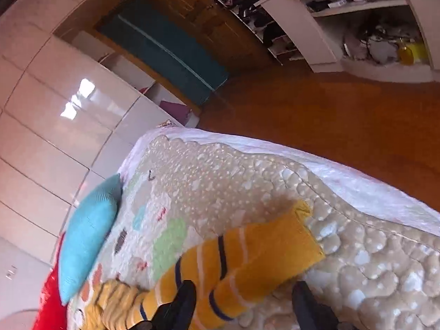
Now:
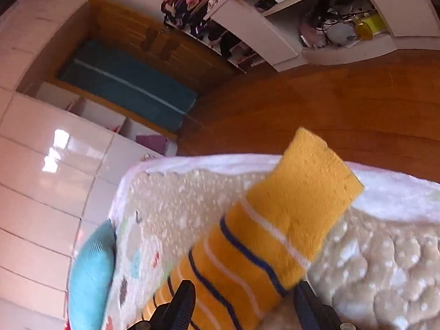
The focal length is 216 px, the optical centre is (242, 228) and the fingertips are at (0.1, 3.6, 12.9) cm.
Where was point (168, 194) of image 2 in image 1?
[186, 159]
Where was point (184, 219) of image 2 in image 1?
[197, 183]
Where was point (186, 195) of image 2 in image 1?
[204, 163]
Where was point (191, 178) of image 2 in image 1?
[212, 149]
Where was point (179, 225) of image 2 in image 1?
[191, 187]
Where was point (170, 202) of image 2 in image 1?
[187, 166]
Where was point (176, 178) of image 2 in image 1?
[196, 147]
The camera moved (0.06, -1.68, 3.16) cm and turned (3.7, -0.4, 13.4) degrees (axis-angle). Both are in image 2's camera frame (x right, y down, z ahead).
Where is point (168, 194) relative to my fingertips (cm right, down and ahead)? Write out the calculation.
Match in image 1: (186, 159)
Lens distortion: small
Without the rotation = (186, 159) rotated by (-3.7, 0.4, -13.4) degrees = (176, 188)
Shift in x = 176 - 168 = 8 px, too small to triangulate
Estimated depth ≈ 33.0 cm
Right of the camera ≈ -12.0 cm
Down from the camera ≈ -5.5 cm
From the fingertips = (right, down, depth) - fingertips = (-12.0, -5.5, 33.0) - (0.1, 3.6, 12.9) = (-12.1, -9.1, 20.1) cm
Between the fingers? no
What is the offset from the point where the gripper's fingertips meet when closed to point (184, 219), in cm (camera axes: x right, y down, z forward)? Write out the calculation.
Match in image 1: (197, 183)
Lens distortion: too large to triangulate
Estimated depth ≈ 25.3 cm
Right of the camera ≈ -7.0 cm
Down from the camera ≈ -1.0 cm
From the fingertips = (right, down, depth) - fingertips = (-7.0, -1.0, 25.3) - (0.1, 3.6, 12.9) = (-7.1, -4.6, 12.4) cm
Between the fingers? no
